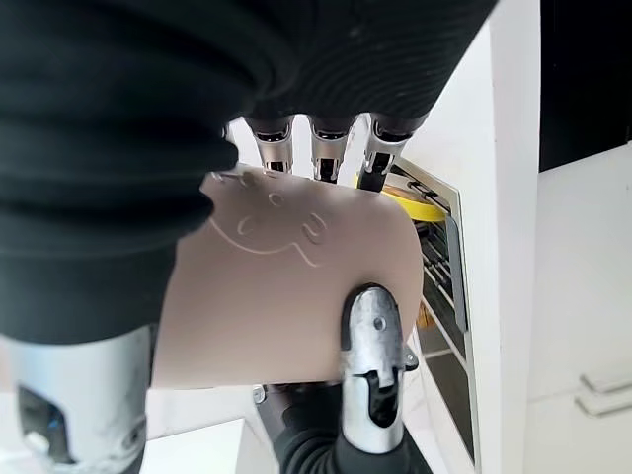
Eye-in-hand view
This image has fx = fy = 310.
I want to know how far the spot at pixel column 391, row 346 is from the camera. 5.2 in
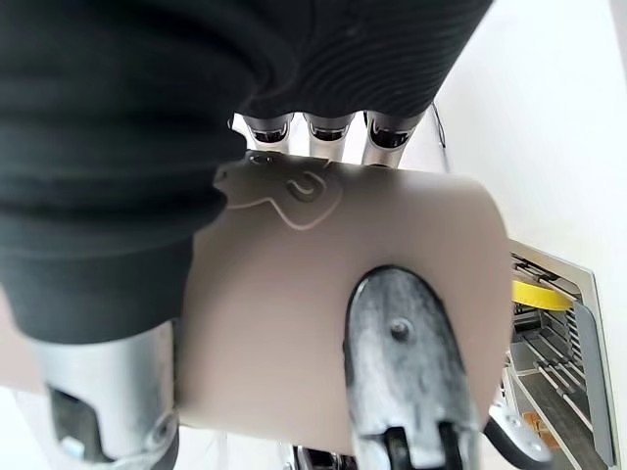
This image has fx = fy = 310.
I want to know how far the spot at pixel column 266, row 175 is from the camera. 3.8 in
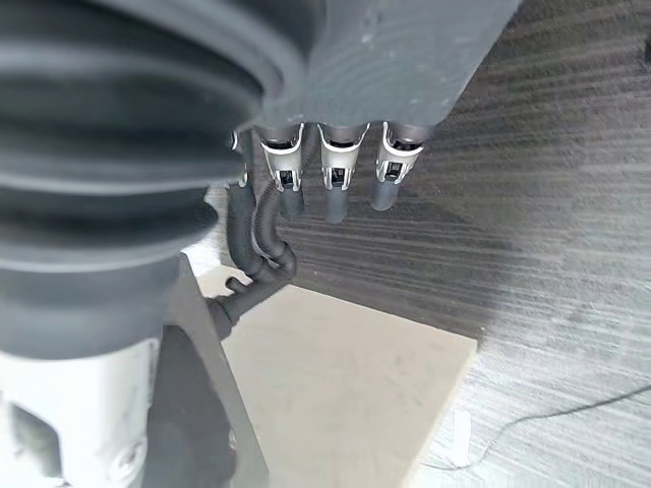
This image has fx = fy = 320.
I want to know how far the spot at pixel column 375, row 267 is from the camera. 36.7 in
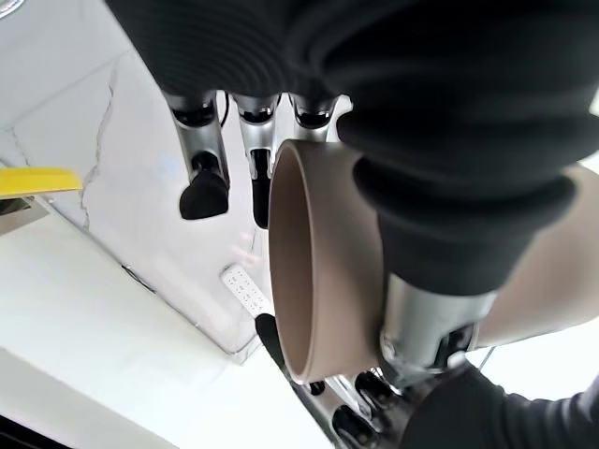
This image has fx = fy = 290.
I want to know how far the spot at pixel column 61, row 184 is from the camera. 14.7 in
